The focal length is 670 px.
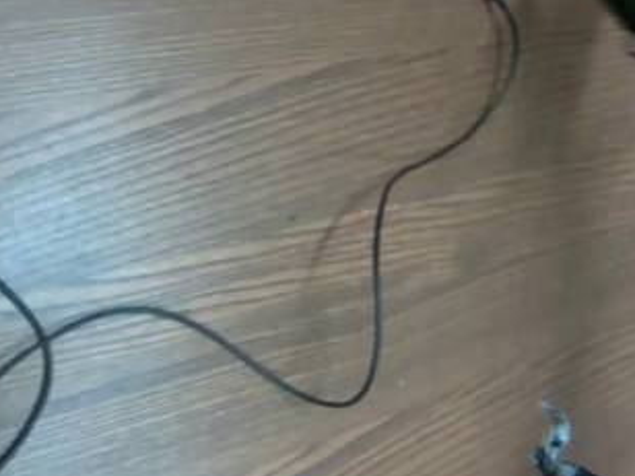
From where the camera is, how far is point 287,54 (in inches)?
20.61

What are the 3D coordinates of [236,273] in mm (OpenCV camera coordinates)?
(-61, 26, 488)

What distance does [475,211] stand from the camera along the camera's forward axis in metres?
0.604

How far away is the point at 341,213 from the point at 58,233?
21.9cm

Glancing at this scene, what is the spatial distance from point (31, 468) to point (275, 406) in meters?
0.177

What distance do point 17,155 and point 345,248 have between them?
25.5 centimetres

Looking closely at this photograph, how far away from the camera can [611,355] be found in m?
0.673

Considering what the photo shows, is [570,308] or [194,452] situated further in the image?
[570,308]

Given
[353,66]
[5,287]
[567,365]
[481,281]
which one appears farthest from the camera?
[567,365]

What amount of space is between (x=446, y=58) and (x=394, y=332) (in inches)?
9.44

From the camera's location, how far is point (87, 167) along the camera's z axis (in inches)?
17.29

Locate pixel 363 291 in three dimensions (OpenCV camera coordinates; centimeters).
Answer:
(3.4, 4.3, 54.2)

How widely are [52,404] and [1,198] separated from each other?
139 mm

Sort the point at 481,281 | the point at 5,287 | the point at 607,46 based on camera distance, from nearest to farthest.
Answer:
the point at 5,287 → the point at 481,281 → the point at 607,46

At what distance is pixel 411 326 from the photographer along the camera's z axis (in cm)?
56.2

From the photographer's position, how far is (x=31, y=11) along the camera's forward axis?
42.9cm

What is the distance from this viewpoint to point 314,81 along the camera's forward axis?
533 millimetres

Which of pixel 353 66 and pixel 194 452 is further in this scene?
pixel 353 66

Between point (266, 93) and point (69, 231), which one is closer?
point (69, 231)

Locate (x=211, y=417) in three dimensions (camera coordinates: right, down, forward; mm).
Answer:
(-76, 128, 470)

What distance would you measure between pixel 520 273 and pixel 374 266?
0.154 metres

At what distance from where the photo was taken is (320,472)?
51.1cm

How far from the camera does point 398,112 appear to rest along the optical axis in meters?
0.572
